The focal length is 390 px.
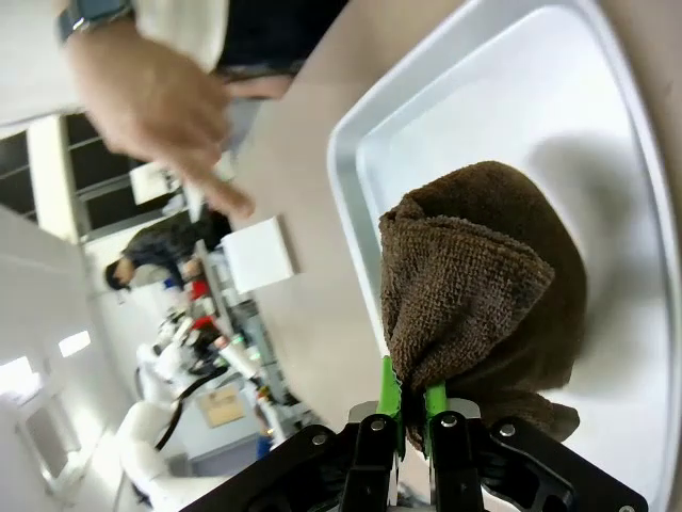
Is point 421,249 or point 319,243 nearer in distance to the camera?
point 421,249

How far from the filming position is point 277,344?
1.02 m

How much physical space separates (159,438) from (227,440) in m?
5.17

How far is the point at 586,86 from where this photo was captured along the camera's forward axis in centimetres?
15.2

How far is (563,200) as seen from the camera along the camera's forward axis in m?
0.19

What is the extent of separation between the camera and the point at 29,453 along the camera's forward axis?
1.85m

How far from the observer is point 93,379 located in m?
3.90

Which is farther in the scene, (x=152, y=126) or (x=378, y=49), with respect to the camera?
(x=378, y=49)

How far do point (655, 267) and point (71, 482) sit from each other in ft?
11.56

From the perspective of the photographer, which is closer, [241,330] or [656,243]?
[656,243]

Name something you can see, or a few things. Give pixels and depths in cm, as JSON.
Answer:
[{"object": "tray", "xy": [512, 95], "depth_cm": 19.6}, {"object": "bunched cloth", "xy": [480, 287], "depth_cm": 10.6}]

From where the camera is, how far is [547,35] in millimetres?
159

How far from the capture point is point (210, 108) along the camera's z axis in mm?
235

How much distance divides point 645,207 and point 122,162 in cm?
648.5

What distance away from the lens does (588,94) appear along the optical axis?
152mm

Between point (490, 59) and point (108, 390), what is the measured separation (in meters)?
5.38

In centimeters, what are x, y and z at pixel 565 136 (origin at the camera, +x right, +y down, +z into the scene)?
(12.4, -7.1, 17.5)

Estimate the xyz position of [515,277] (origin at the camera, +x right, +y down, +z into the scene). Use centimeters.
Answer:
(5.2, 0.3, 10.4)
